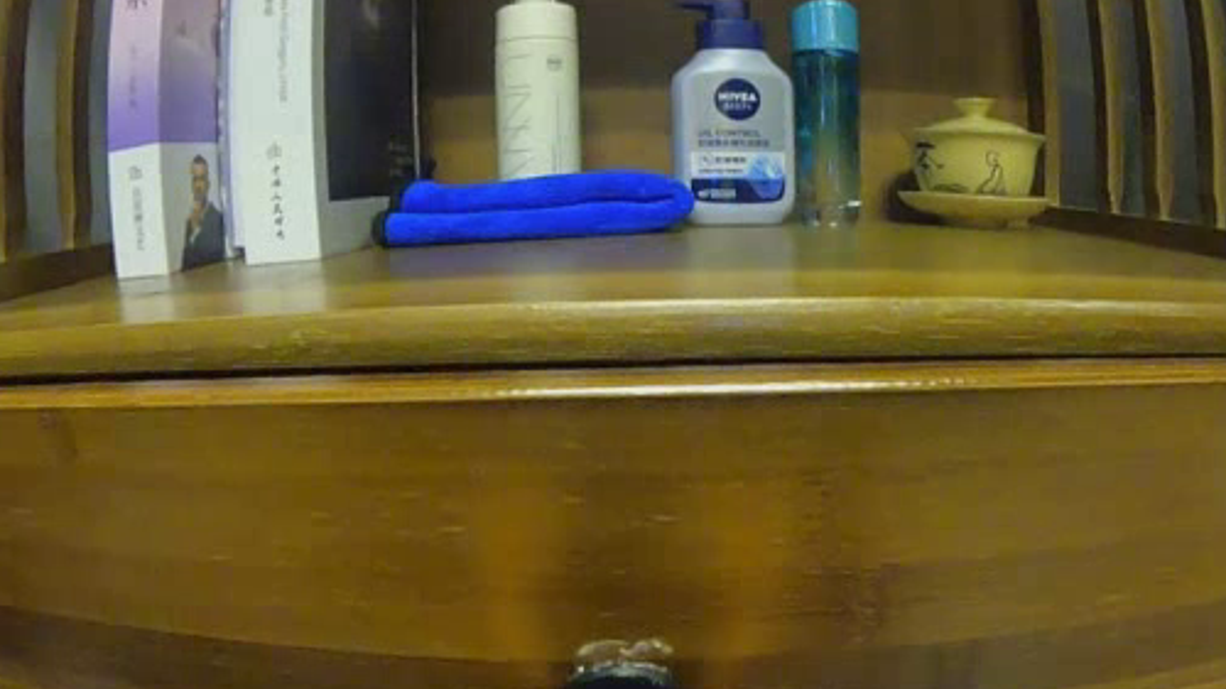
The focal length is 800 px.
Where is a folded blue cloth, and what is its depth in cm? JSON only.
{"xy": [538, 207], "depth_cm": 33.5}
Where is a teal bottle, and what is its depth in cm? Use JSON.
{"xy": [825, 109], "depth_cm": 37.4}
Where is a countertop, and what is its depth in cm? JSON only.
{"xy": [651, 317], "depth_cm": 15.4}
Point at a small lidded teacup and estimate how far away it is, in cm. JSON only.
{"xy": [977, 158], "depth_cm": 37.6}
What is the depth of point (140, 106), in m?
0.269
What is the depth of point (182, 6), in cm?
26.7
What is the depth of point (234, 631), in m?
0.165
